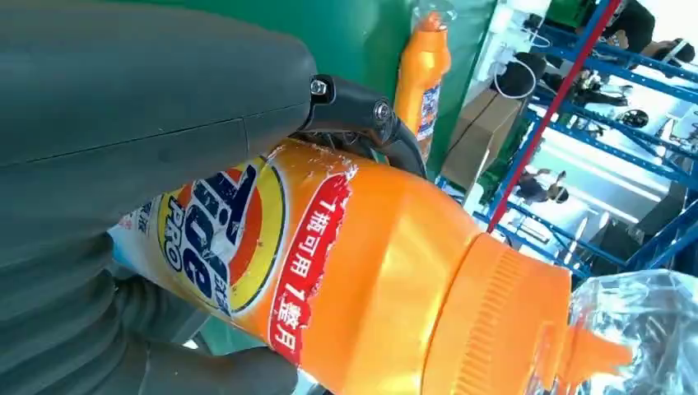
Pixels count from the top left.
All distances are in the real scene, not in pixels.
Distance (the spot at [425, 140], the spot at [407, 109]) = 8.7 cm
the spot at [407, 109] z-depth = 54.3 cm
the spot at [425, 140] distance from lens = 61.0 cm
